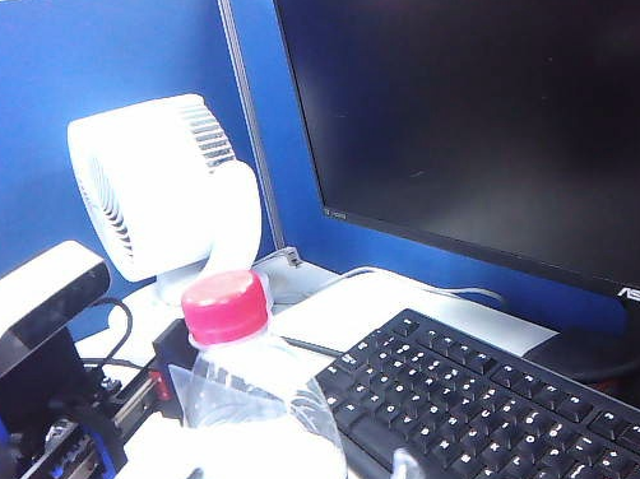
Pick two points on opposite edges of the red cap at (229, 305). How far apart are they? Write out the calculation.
Real size: about 3.3 cm
Endpoints: (185, 317), (265, 297)
Size in pixels = sqrt((265 - 185)^2 + (317 - 297)^2) = 82 px
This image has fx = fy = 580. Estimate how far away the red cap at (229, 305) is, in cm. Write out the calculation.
Depth = focal length * real size / size in pixels = 580 * 3.3 / 82 = 23.3 cm
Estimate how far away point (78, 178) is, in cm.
70.6
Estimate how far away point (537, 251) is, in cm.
37.4
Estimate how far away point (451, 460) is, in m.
0.395
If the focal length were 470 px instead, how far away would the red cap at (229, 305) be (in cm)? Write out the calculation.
Depth = focal length * real size / size in pixels = 470 * 3.3 / 82 = 18.9 cm
